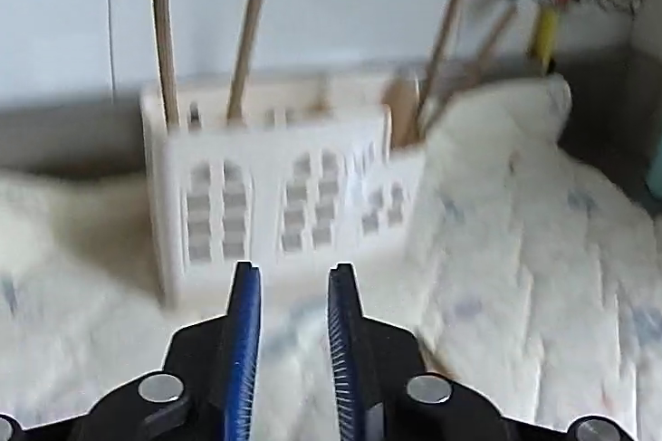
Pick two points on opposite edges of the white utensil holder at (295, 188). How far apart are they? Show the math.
Real size ≈ 14.0 cm
Edge pixels: (273, 80), (300, 279)
Size in pixels = sqrt((300 - 273)^2 + (279 - 80)^2) = 201 px
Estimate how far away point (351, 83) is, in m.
0.406
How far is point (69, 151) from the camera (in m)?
0.402
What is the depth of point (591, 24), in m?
0.612
